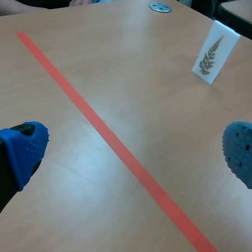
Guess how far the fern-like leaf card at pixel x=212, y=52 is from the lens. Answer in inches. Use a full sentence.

In camera coordinates, the fern-like leaf card at pixel x=212, y=52 has a depth of 17.7 in.

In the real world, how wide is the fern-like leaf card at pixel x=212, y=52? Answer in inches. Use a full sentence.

Width-wise, the fern-like leaf card at pixel x=212, y=52 comes in at 2.3 in.

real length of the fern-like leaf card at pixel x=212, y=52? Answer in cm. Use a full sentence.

The overall length of the fern-like leaf card at pixel x=212, y=52 works out to 11.0 cm.

